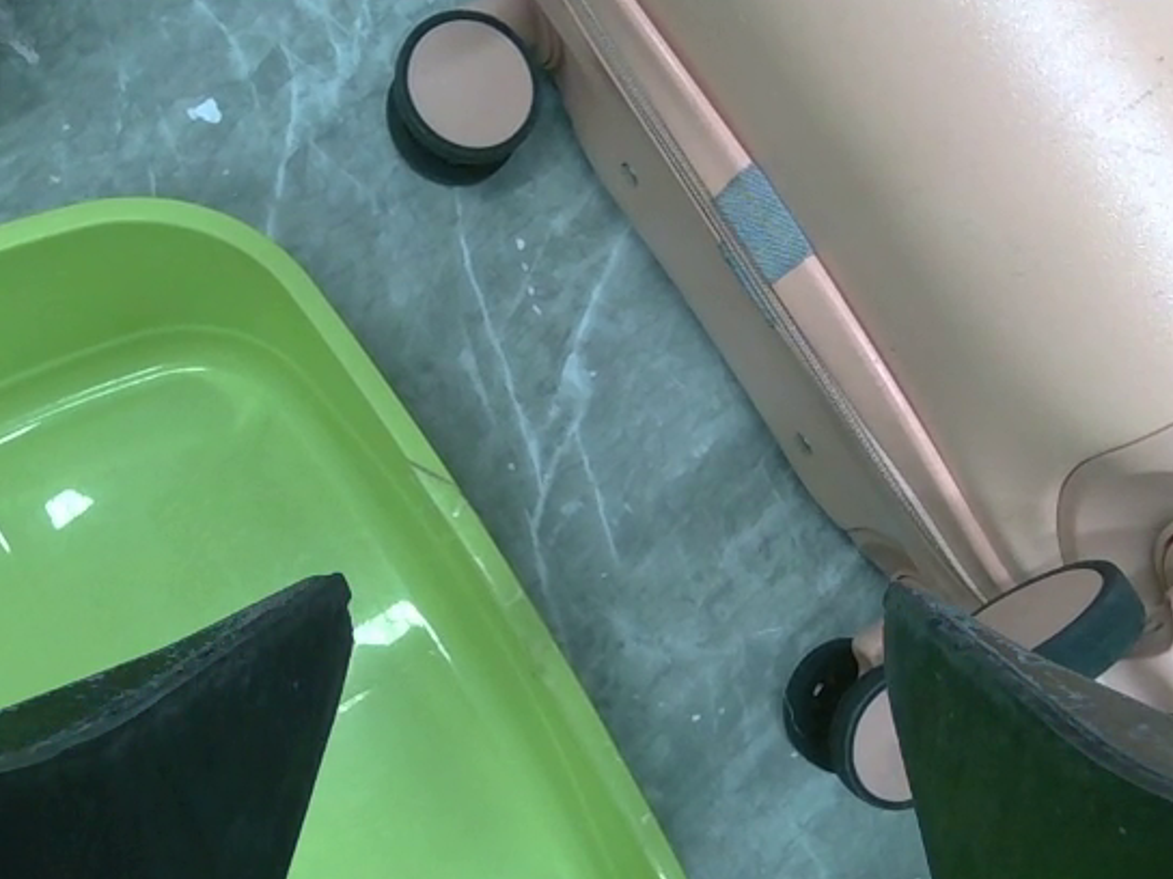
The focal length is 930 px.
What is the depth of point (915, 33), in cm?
20.7
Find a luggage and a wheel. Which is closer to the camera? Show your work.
Luggage: pixel (1105, 231), depth ≈ 19.7 cm
Wheel: pixel (464, 98), depth ≈ 34.6 cm
Compare the depths: 19.7 < 34.6
Closer: luggage
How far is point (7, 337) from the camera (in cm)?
31.0
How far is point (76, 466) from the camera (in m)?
0.344
